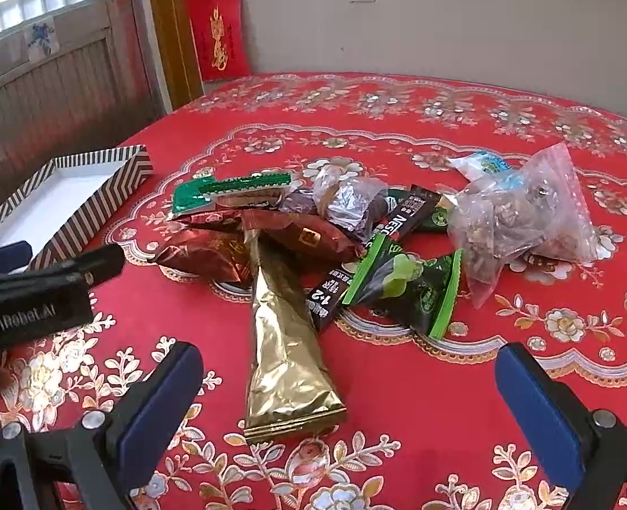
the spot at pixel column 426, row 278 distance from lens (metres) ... 0.188
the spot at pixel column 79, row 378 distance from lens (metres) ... 0.190
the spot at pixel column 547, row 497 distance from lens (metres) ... 0.107
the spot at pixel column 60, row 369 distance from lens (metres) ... 0.195
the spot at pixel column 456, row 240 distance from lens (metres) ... 0.211
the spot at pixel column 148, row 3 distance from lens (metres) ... 0.604
